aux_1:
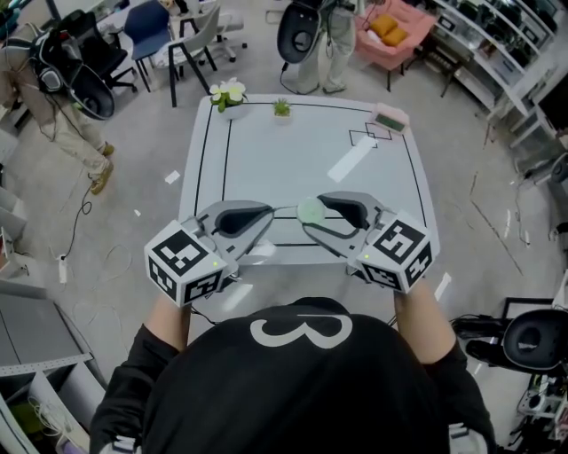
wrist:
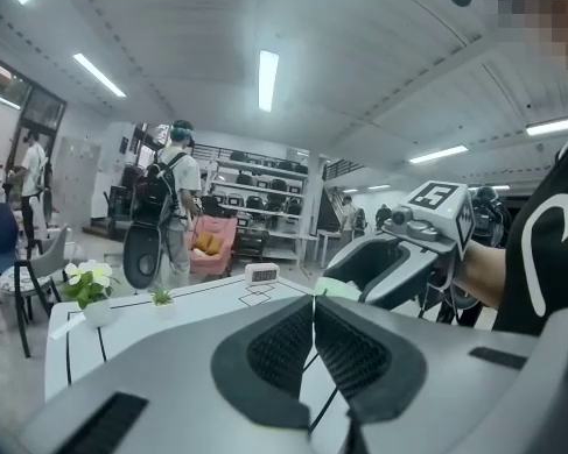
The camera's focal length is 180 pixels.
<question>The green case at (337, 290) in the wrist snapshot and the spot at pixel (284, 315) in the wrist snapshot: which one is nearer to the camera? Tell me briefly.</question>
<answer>It's the spot at pixel (284, 315) in the wrist snapshot.</answer>
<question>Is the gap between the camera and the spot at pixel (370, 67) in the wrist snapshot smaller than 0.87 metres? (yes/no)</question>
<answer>no</answer>
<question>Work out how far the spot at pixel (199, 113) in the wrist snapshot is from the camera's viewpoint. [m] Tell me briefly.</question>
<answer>It's roughly 3.17 metres from the lens.</answer>
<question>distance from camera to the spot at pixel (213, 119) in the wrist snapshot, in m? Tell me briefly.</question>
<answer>The spot at pixel (213, 119) in the wrist snapshot sits about 3.35 metres away.</answer>
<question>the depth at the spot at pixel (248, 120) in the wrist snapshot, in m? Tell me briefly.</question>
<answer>Estimated at 3.24 metres.</answer>
